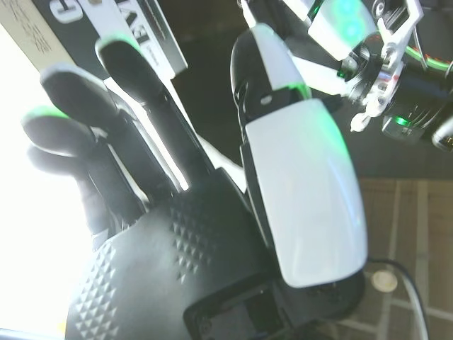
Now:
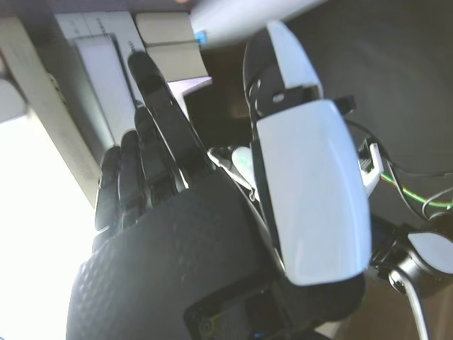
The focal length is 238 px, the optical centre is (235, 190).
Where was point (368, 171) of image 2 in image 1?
[398, 27]
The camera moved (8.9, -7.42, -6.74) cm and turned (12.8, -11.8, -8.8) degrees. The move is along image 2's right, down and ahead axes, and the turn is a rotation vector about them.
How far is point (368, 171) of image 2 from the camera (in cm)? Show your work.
Match in image 1: (398, 27)
Lens distortion: too large to triangulate
Depth by eye ≈ 32.9 cm
